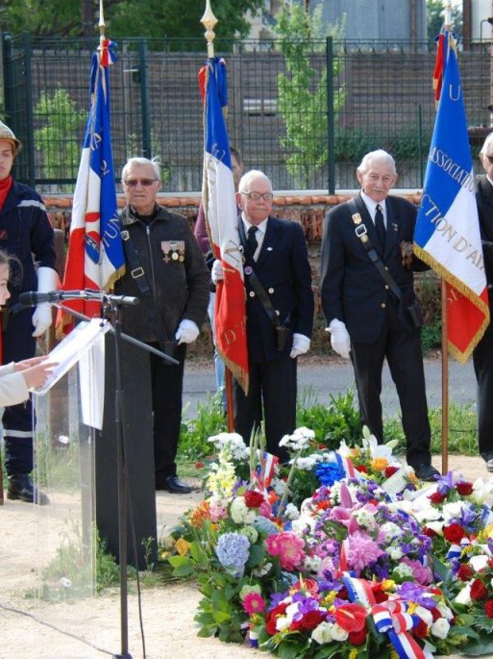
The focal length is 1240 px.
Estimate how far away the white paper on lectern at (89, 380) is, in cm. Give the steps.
Edge pixels: (99, 334), (98, 429)
True size ≈ 36.1 cm
Size in the image = √((99 − 98)² + (429 − 334)²) = 95 px
Distance from the camera = focal length × true size / size in the image = 1240 × 36.1 / 95 = 471.2 cm
